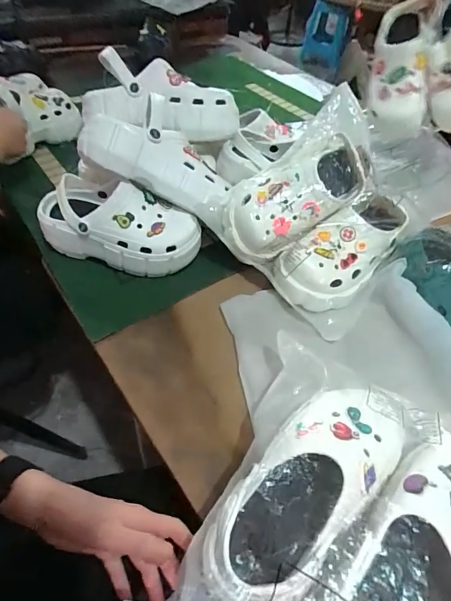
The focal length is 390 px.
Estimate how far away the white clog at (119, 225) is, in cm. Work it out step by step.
Endpoints: (39, 202), (200, 248)
Real size: about 26.7 cm
Apparent size = sqrt((200 - 39)^2 + (248 - 202)^2) = 167 px
Depth = focal length * real size / apparent size = 390 * 26.7 / 167 = 62.4 cm
